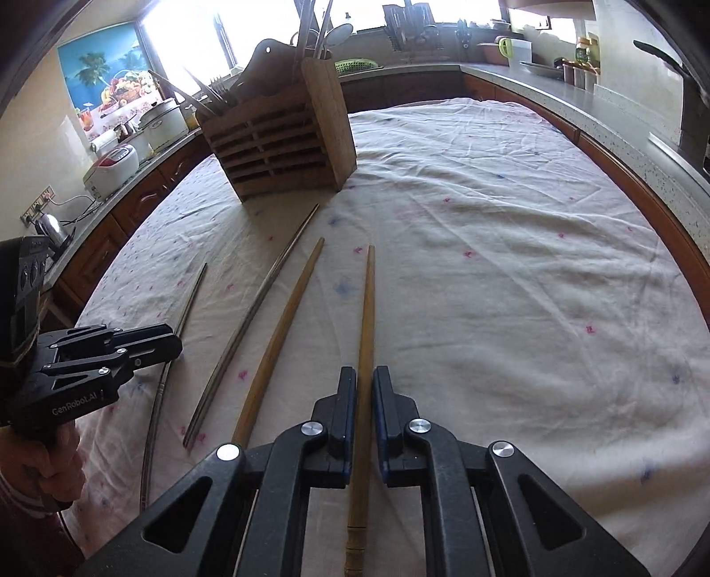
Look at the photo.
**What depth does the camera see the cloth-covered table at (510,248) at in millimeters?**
163 millimetres

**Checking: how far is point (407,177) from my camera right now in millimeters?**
247 millimetres

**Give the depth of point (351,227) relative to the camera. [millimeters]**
212 millimetres

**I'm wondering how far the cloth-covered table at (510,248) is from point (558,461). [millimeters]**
135 millimetres

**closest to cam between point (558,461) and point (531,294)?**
Point (558,461)

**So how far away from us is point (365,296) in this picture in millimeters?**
166 millimetres

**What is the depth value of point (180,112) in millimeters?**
1105 millimetres

